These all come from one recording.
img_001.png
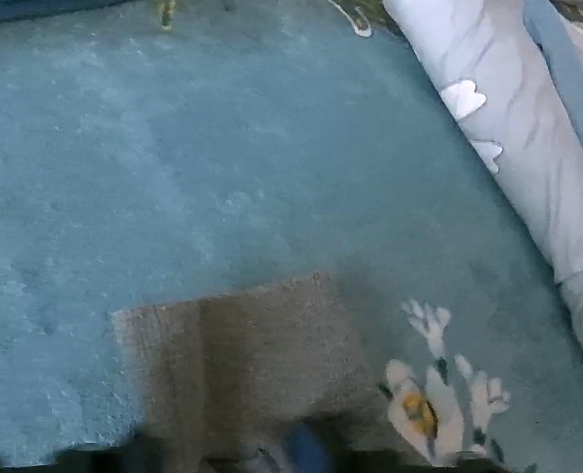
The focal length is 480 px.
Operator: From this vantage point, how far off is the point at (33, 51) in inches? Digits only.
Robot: 7.7
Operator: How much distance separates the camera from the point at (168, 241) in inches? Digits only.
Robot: 7.3
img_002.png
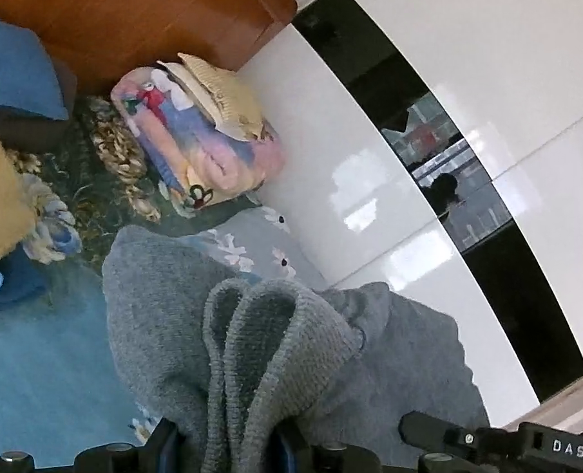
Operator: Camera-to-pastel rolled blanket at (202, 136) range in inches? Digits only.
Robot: 48.4
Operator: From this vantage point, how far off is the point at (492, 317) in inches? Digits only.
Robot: 79.0
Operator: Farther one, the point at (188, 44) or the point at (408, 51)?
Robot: point at (408, 51)
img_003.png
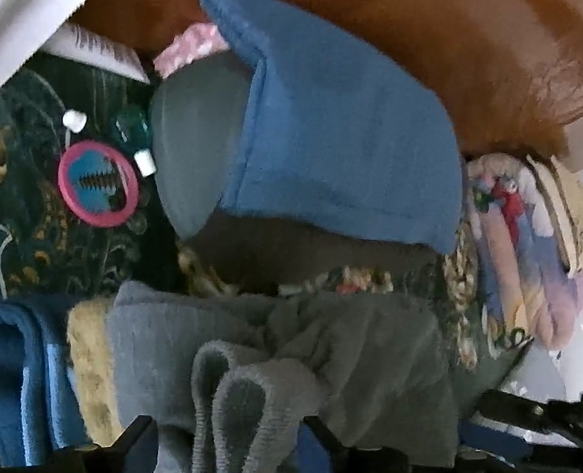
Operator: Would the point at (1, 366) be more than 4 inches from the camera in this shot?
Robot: Yes
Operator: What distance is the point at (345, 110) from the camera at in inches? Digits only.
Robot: 15.1
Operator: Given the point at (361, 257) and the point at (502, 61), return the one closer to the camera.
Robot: point at (361, 257)
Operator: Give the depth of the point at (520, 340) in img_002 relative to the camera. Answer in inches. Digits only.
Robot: 78.4
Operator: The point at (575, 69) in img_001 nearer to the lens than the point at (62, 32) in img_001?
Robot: No
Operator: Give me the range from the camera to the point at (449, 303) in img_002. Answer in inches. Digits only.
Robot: 80.2
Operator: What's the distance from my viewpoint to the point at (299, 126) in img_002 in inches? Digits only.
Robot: 80.9
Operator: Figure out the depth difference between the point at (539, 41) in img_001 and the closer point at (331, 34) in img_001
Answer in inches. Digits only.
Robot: 2.9
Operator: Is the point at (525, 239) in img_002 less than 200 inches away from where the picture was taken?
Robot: Yes
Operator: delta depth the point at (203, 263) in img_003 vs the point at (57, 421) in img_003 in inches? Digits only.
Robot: 7.2
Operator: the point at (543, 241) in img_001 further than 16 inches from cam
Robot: No
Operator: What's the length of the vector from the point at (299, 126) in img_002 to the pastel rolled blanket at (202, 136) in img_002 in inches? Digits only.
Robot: 35.1
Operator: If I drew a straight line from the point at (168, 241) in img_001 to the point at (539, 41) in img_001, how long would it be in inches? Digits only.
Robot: 15.7
